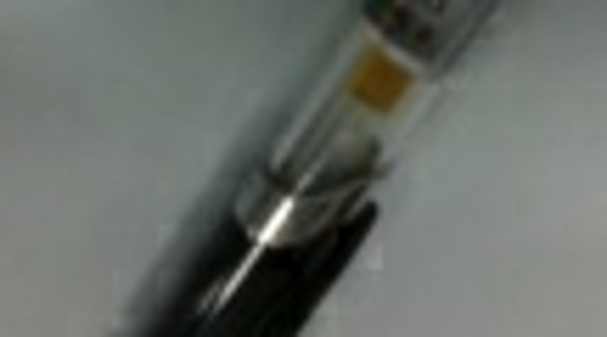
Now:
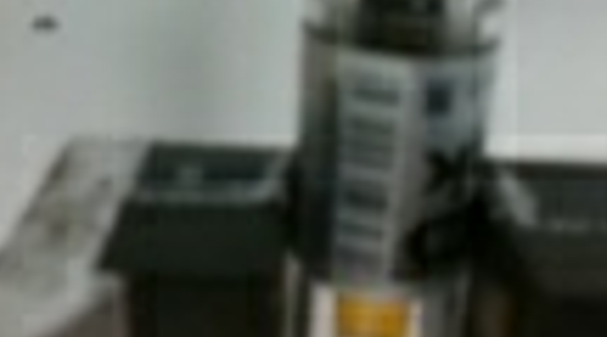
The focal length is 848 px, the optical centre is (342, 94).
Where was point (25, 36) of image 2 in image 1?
out of view
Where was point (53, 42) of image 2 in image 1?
out of view
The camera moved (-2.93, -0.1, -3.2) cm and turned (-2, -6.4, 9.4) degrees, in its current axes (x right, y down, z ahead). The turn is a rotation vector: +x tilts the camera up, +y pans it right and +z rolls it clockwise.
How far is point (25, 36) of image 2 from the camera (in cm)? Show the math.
Same point in image 1: out of view, so can't triangulate
Depth ≈ 12.6 cm
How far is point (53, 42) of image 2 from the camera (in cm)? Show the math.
Same point in image 1: out of view, so can't triangulate
Depth ≈ 12.7 cm
